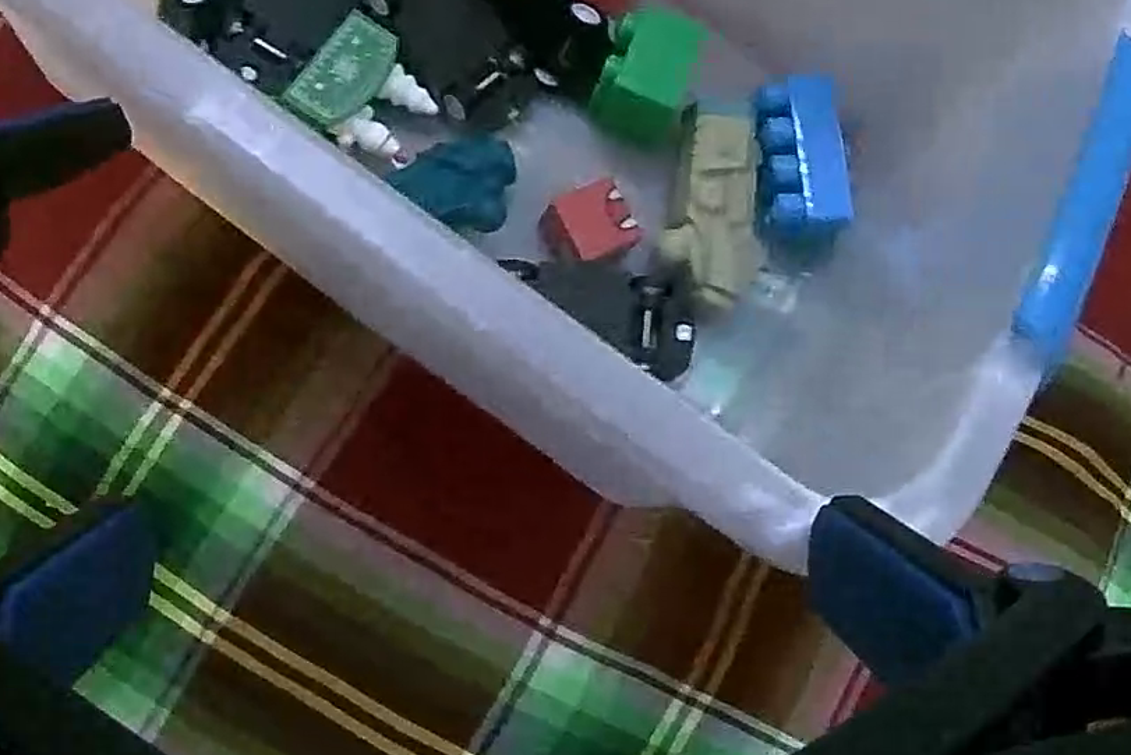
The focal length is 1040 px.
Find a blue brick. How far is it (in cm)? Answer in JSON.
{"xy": [802, 158], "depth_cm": 28.8}
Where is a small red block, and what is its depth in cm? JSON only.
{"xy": [591, 219], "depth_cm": 27.9}
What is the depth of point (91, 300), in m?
0.27
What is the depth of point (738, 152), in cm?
29.0
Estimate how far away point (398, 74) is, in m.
0.29
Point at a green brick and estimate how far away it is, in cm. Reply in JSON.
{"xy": [649, 66], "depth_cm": 28.5}
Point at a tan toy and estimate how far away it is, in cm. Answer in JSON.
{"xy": [714, 193], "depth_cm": 28.6}
